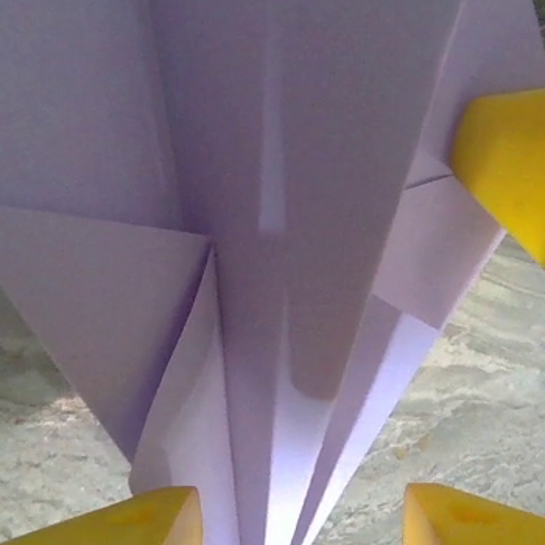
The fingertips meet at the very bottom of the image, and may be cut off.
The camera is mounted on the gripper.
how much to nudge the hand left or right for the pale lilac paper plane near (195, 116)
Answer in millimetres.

Left by 16 millimetres.

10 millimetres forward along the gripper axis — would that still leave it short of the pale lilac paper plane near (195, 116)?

Yes.

